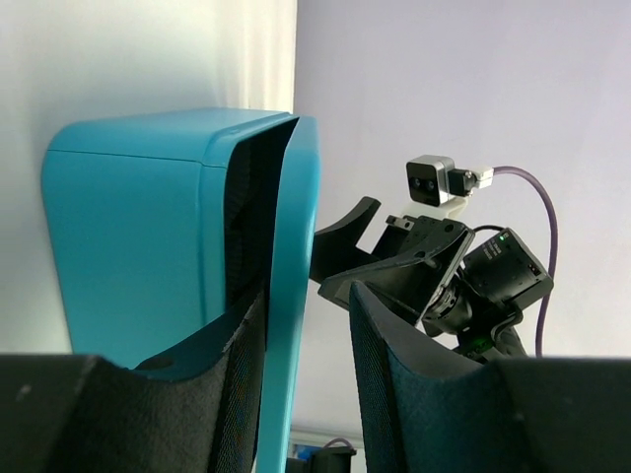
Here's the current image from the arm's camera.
Prompt: what is distance of the spot at pixel (413, 63) to the camera
Use mm.
Response: roughly 640 millimetres

Prompt: Can you tell me whether the spot at pixel (409, 157) or the spot at pixel (221, 15) is closer to the camera?
Response: the spot at pixel (221, 15)

Prompt: Please tell me the depth of the spot at pixel (180, 130) as seen from the camera. Use mm.
Response: roughly 134 millimetres

Prompt: Given 19 millimetres, is the spot at pixel (2, 364) nearer the camera than that? (yes/no)
Response: no

